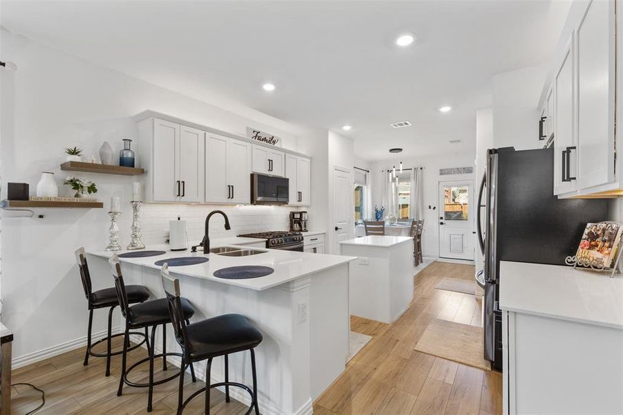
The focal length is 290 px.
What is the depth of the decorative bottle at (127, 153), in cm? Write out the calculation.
Edges: (127, 138), (126, 167)
True size ≈ 29.6 cm
Apparent size = √((127 - 126)² + (167 - 138)²) = 29 px
Depth = focal length × true size / apparent size = 290 × 29.6 / 29 = 296.0 cm
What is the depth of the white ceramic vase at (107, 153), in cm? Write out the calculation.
Edges: (106, 141), (106, 164)
True size ≈ 23.1 cm
Apparent size = 164 - 141 = 23 px
Depth = focal length × true size / apparent size = 290 × 23.1 / 23 = 291.3 cm
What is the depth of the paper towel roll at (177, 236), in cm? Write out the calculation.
Edges: (178, 217), (181, 250)
True size ≈ 33.6 cm
Apparent size = √((181 - 178)² + (250 - 217)²) = 33 px
Depth = focal length × true size / apparent size = 290 × 33.6 / 33 = 295.3 cm
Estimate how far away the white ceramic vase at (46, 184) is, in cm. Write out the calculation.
Edges: (46, 171), (46, 197)
True size ≈ 22.0 cm
Apparent size = 197 - 171 = 26 px
Depth = focal length × true size / apparent size = 290 × 22.0 / 26 = 245.4 cm
